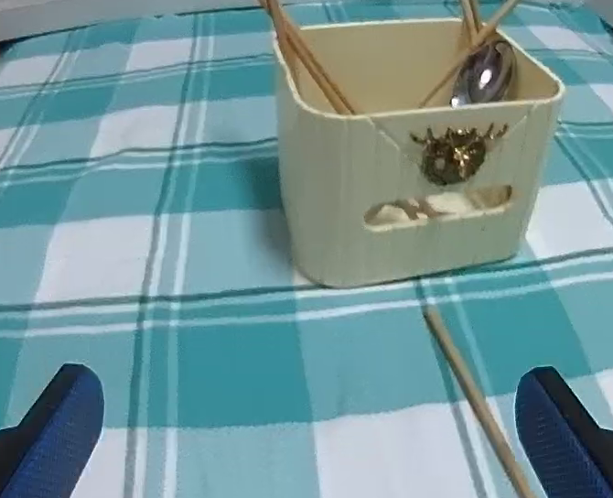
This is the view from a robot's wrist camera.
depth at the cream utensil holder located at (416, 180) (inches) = 12.0
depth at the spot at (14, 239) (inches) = 15.4
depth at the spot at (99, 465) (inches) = 10.4
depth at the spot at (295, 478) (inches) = 10.3
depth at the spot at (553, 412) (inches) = 3.8
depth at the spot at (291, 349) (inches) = 12.7
